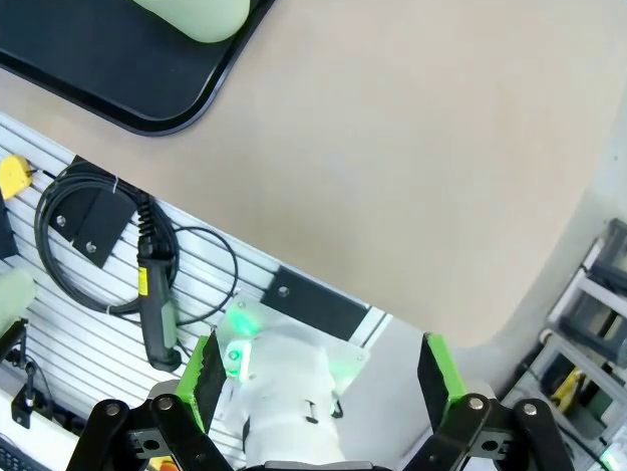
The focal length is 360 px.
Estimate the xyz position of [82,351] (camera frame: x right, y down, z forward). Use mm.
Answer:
(-394, 196, 516)

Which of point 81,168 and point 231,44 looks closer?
point 231,44

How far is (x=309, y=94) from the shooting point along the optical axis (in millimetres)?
315

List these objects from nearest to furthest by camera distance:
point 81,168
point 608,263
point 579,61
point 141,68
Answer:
1. point 141,68
2. point 579,61
3. point 81,168
4. point 608,263

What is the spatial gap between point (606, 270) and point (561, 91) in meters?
1.490

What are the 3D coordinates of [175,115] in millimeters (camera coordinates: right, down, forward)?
(-124, -108, 302)

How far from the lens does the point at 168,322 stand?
0.473 metres

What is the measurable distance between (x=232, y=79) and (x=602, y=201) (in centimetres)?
177.9

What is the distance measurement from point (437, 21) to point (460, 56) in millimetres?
43

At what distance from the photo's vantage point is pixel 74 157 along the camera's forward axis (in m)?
0.425

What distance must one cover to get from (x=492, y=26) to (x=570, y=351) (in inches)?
58.72

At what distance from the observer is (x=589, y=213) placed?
1355 mm

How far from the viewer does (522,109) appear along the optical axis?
34.2 cm

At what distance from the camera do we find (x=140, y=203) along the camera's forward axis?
1.435 ft

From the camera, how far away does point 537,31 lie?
1.038ft

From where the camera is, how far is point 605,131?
363 millimetres

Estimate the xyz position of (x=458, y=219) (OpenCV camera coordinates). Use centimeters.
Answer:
(15.5, -1.8, 37.0)

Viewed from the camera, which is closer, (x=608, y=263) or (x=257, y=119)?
(x=257, y=119)

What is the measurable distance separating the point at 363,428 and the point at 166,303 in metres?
1.393

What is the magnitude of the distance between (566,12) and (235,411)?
0.695m

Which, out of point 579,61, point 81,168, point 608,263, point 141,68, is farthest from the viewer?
point 608,263

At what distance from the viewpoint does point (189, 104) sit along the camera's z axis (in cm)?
30.1

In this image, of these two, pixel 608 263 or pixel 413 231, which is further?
pixel 608 263
